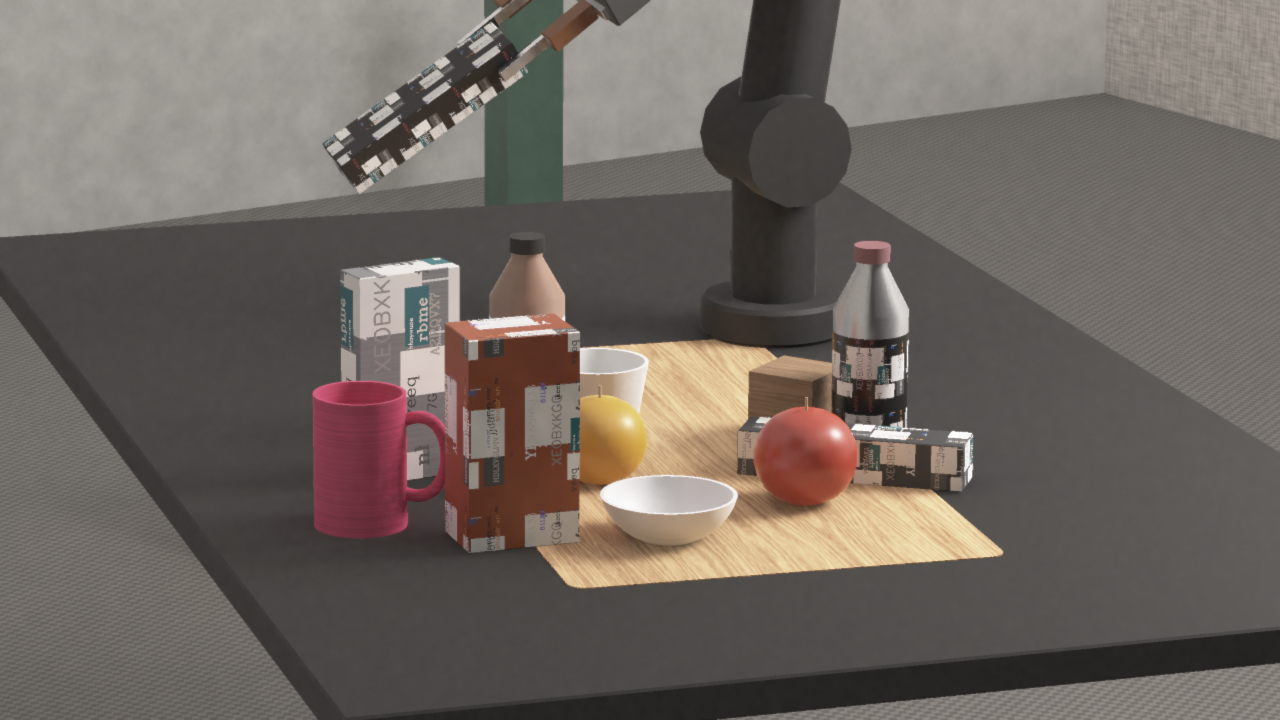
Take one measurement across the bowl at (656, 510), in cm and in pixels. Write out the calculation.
Actual size ≈ 9.8 cm
Opposite edges: (606, 510), (731, 510)
Apparent size = 731 − 606 = 125 px
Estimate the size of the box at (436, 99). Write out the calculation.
Actual size ≈ 18.8 cm
Opposite edges: (339, 169), (512, 45)
Apparent size = √((512 − 339)² + (169 − 45)²) = 213 px
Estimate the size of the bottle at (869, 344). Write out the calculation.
Actual size ≈ 15.3 cm
Opposite edges: (868, 424), (872, 241)
Apparent size = √((872 − 868)² + (424 − 241)²) = 183 px
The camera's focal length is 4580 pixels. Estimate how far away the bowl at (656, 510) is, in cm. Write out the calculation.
Distance from the camera = focal length × actual size ÷ apparent size = 4580 × 9.8 ÷ 125 = 359.1 cm
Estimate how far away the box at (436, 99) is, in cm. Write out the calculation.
Distance from the camera = focal length × actual size ÷ apparent size = 4580 × 18.8 ÷ 213 = 404.2 cm
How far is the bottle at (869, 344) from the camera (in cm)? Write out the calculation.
Distance from the camera = focal length × actual size ÷ apparent size = 4580 × 15.3 ÷ 183 = 382.9 cm
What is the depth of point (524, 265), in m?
3.855
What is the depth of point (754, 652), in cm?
334.0
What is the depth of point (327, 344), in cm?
418.5
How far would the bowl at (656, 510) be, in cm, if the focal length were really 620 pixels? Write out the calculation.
Distance from the camera = focal length × actual size ÷ apparent size = 620 × 9.8 ÷ 125 = 48.6 cm
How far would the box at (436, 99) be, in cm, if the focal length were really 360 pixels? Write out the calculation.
Distance from the camera = focal length × actual size ÷ apparent size = 360 × 18.8 ÷ 213 = 31.8 cm
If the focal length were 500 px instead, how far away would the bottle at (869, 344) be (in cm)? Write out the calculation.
Distance from the camera = focal length × actual size ÷ apparent size = 500 × 15.3 ÷ 183 = 41.8 cm
